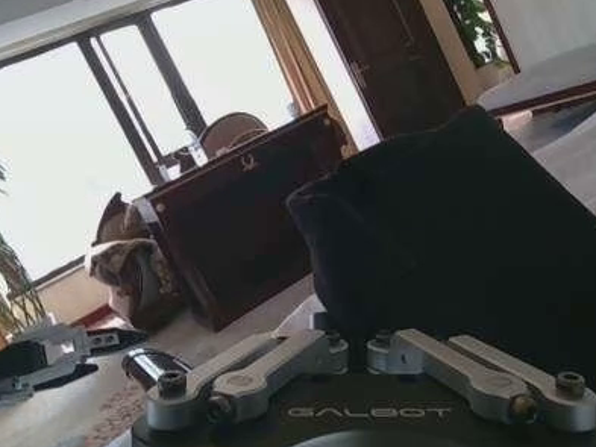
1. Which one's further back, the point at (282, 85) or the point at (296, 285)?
point at (282, 85)
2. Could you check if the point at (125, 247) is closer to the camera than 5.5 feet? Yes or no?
no
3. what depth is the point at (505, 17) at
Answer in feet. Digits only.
13.4
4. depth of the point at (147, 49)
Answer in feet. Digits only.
14.6
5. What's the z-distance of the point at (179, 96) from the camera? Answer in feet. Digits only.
15.0
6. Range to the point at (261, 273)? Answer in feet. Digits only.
10.7
